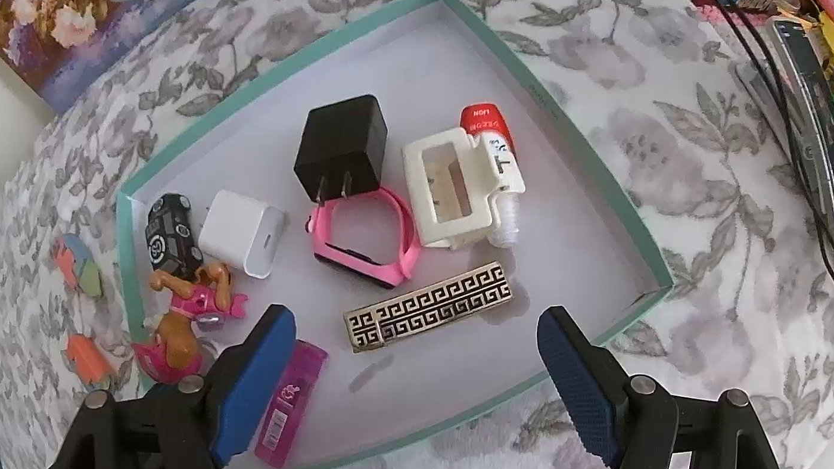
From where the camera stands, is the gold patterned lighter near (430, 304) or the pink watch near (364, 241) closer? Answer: The gold patterned lighter is closest.
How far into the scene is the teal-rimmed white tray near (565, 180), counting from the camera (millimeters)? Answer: I'd estimate 186 mm.
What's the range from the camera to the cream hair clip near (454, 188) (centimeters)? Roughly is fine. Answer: Roughly 17 cm from the viewpoint.
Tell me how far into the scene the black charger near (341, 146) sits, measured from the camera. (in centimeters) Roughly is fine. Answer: That's 17 cm.
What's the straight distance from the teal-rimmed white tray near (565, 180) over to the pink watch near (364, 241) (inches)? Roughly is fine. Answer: I get 5 in.
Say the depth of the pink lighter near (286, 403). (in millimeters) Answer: Around 167 mm.
